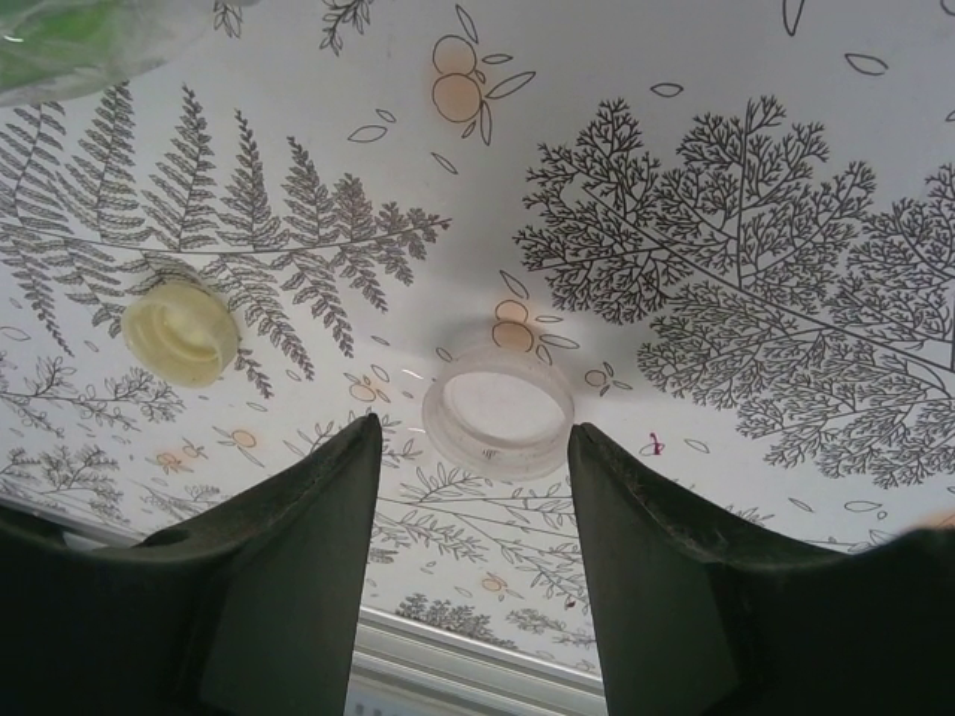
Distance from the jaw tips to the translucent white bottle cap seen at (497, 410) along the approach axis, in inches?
0.6

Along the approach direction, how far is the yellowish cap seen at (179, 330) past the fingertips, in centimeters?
3.6

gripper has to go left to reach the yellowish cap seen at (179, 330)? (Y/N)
Y

